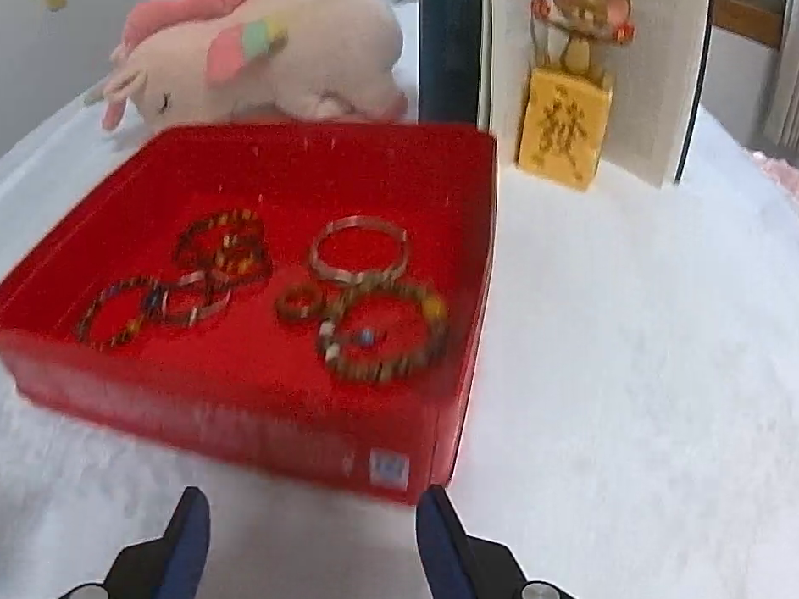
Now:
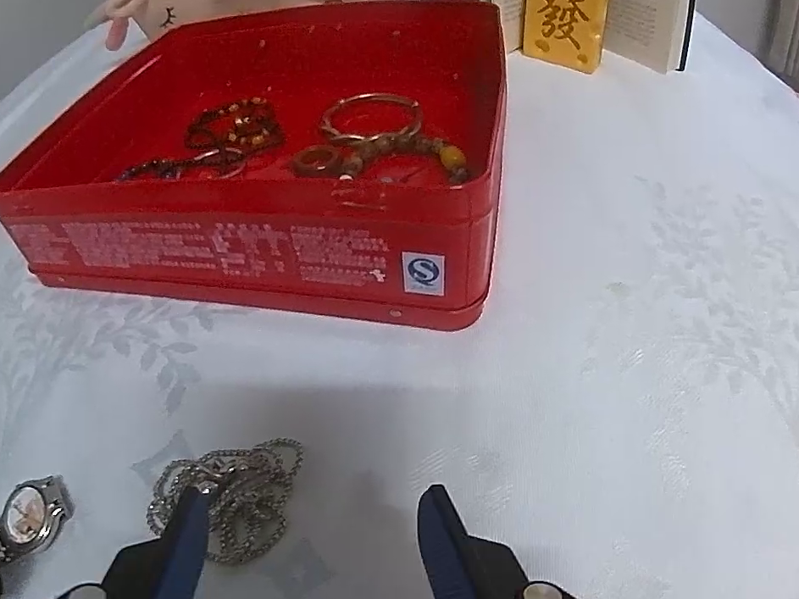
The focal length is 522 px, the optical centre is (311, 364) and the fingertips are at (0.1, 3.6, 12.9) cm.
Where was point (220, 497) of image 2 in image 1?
out of view
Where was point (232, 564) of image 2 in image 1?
out of view
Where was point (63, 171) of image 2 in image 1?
[51, 286]
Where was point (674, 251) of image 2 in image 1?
[645, 416]
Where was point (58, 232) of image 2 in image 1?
[44, 368]
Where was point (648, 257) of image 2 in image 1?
[618, 425]
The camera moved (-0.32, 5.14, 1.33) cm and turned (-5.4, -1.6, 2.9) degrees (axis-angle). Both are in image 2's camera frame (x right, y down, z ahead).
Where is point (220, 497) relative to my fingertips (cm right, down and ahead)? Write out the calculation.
In image 1: out of view, so can't triangulate
Estimated depth: about 17.5 cm
Right of the camera: about -3.2 cm
Down from the camera: about 4.6 cm
From the fingertips = (right, down, depth) - fingertips = (-3.2, 4.6, 17.5) - (0.1, 3.6, 12.9) = (-3.3, 1.0, 4.6) cm
Would closing now pinch that exact spot? no
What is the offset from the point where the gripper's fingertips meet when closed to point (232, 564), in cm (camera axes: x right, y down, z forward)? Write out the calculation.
In image 1: out of view, so can't triangulate
Estimated depth: about 16.1 cm
Right of the camera: about -2.6 cm
Down from the camera: about 6.6 cm
From the fingertips = (right, down, depth) - fingertips = (-2.6, 6.6, 16.1) - (0.1, 3.6, 12.9) = (-2.7, 3.0, 3.2) cm
Would closing now pinch that exact spot? no
